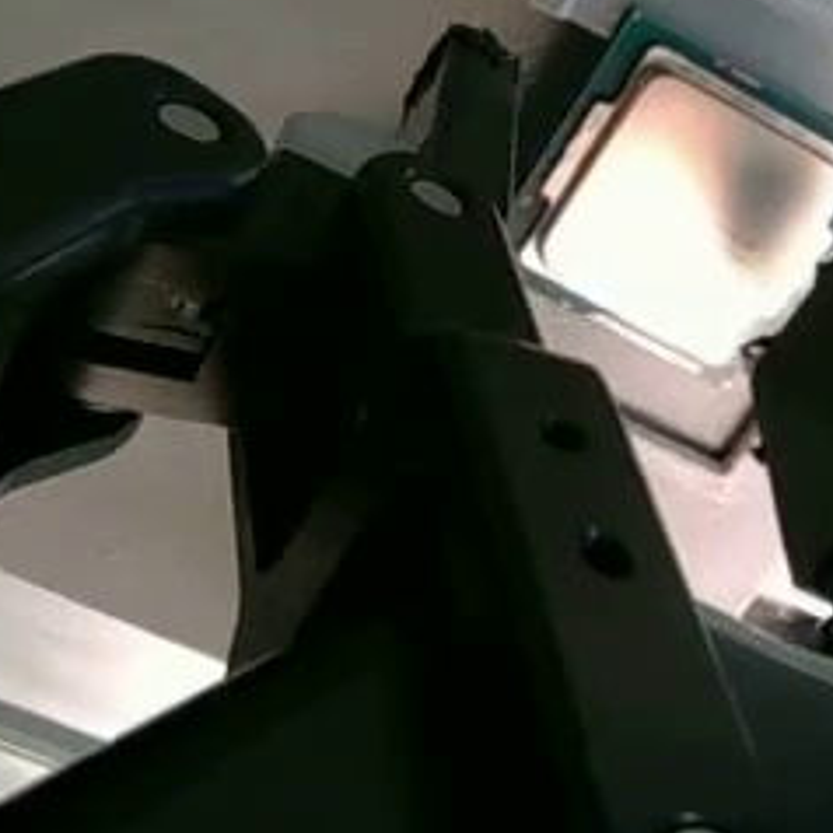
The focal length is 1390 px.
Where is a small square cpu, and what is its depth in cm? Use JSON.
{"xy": [698, 194], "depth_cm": 16.5}
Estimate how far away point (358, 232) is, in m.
0.109
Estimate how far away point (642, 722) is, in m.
0.071
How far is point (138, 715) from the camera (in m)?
0.228
